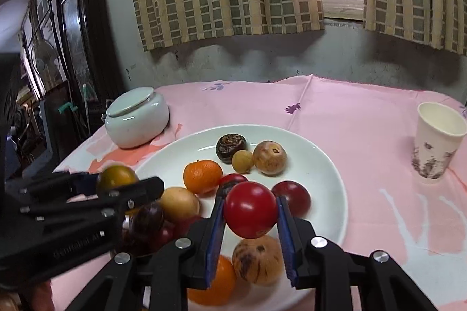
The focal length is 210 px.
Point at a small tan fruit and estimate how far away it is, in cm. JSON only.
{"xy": [242, 160], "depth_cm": 25.1}
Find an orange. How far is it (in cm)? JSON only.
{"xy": [219, 293], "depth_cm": 12.3}
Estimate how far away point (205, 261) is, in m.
0.071
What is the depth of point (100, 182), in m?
0.128
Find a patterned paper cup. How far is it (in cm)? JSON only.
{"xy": [431, 138], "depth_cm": 16.4}
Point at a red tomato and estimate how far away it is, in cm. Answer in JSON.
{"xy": [249, 205], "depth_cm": 10.3}
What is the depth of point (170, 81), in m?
1.124
